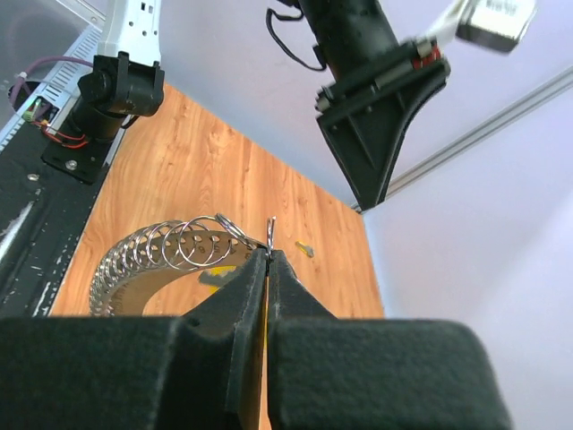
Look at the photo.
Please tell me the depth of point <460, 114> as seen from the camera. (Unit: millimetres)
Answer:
893
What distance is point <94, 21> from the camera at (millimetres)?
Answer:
661
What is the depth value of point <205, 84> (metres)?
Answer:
0.809
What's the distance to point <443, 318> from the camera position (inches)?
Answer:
31.4
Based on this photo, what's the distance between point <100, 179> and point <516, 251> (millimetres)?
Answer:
815
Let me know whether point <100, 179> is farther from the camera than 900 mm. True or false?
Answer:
False.
